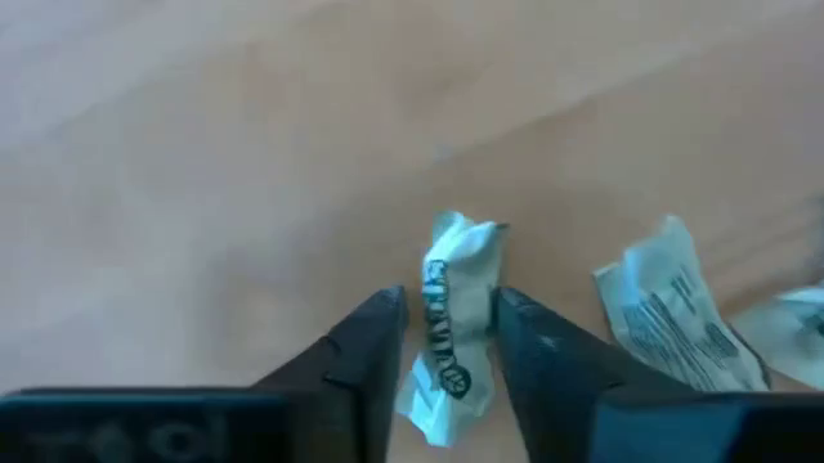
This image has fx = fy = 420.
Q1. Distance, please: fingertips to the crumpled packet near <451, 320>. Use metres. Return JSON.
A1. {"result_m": 0.010}

